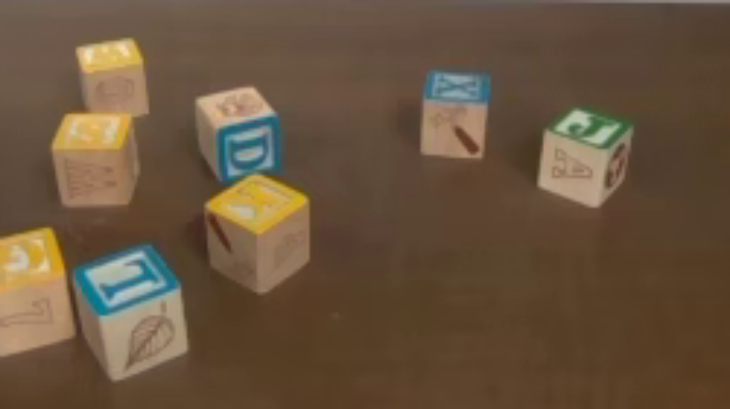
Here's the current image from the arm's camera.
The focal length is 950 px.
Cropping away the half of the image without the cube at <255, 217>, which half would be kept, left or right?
Left.
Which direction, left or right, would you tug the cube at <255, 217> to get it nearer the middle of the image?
Right.
